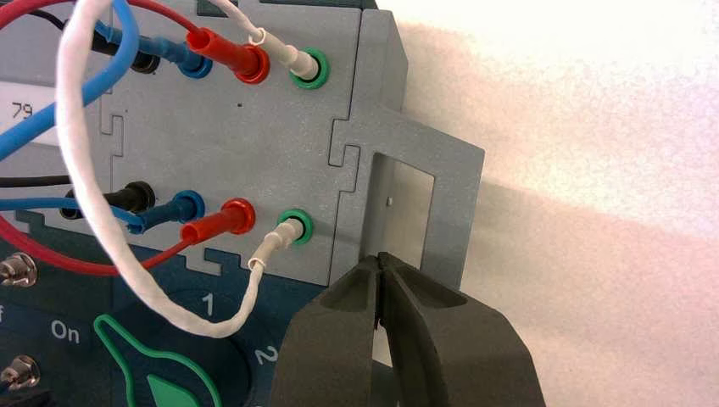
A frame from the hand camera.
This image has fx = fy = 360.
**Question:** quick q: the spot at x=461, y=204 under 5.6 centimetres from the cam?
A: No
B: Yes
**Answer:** A: No

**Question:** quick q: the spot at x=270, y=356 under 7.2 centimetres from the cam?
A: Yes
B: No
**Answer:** B: No

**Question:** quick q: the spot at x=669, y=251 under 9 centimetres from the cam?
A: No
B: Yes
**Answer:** A: No

